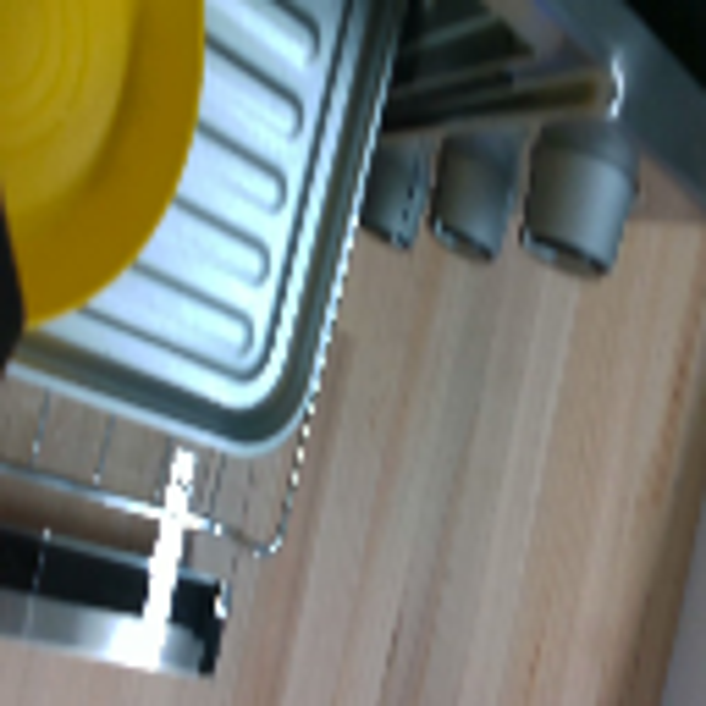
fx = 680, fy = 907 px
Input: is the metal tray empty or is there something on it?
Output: there's something yellow and round over it, so it isn't empty.
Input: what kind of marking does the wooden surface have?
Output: long wood grain stripes in light and darker brown
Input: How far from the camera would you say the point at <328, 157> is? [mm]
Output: 271 mm
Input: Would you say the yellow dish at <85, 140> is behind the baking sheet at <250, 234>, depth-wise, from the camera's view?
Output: nope
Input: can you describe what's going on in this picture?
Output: a silvery metal tray sits on a wire rack over a wooden surface, with a round yellow dish on it. a few grey knob-like things stick out near the top right, and there's a shiny black and silver piece at the lower left.
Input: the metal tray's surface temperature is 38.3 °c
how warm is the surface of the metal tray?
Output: 38.3 °c
